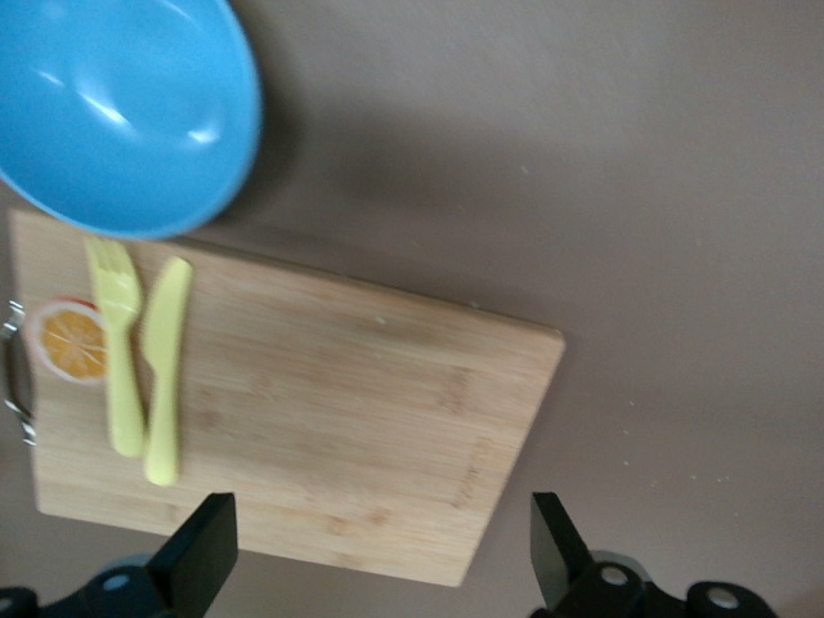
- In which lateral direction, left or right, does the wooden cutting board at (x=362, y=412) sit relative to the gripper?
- left
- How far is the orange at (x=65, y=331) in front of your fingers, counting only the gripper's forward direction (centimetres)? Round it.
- 14 cm
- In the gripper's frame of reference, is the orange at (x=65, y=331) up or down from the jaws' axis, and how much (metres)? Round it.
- up: 0.04 m
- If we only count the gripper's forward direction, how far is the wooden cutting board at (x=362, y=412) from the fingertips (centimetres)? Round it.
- 16 cm
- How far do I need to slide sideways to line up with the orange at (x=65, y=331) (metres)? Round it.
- left: 0.20 m
